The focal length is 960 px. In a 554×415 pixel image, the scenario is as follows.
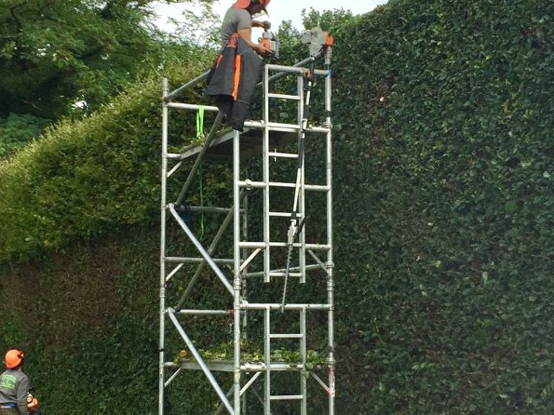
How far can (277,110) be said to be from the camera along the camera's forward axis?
9.53 meters

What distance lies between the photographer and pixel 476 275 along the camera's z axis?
7125 millimetres

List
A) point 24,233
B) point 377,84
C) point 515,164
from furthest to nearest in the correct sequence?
point 24,233, point 377,84, point 515,164

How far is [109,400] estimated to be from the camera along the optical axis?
1329 centimetres

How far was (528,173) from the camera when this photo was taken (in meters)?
6.71

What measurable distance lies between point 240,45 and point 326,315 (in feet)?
8.41

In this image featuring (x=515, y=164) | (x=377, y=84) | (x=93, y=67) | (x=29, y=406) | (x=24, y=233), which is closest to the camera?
(x=515, y=164)

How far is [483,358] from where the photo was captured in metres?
7.02

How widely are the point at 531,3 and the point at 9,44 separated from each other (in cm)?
1727

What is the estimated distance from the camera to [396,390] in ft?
25.7

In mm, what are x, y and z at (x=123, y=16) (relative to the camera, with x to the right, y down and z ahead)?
(-4049, -5042, 25168)

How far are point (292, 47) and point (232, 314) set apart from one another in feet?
9.07

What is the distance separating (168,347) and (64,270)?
3845 mm

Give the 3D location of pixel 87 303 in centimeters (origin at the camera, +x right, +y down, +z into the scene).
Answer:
(-279, 142, 1405)

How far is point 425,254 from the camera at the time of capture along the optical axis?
7562 millimetres

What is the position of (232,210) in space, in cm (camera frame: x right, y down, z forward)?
(-44, 3, 945)

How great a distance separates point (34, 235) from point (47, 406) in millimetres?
2769

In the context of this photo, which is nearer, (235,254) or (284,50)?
(235,254)

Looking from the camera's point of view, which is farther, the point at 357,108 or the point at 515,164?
the point at 357,108

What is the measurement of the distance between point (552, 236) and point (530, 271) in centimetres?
30

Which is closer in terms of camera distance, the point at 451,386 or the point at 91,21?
the point at 451,386

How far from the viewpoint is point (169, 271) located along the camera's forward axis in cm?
1178

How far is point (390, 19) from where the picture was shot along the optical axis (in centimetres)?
824
